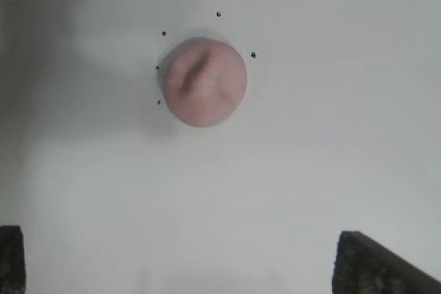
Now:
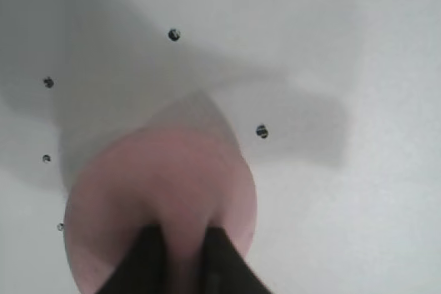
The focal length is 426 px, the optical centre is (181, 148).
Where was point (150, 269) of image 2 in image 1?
on the gripper
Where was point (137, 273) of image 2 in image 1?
on the gripper
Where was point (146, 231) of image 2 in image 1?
on the gripper
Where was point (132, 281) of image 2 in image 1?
on the gripper
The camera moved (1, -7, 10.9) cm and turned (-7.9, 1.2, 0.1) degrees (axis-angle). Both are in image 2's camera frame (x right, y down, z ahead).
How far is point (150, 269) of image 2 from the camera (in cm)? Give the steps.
Same point in image 1: it moves with the camera, so can't triangulate
Estimated depth ≈ 9.3 cm
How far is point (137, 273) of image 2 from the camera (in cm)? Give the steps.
Same point in image 1: it moves with the camera, so can't triangulate
Estimated depth ≈ 9.1 cm
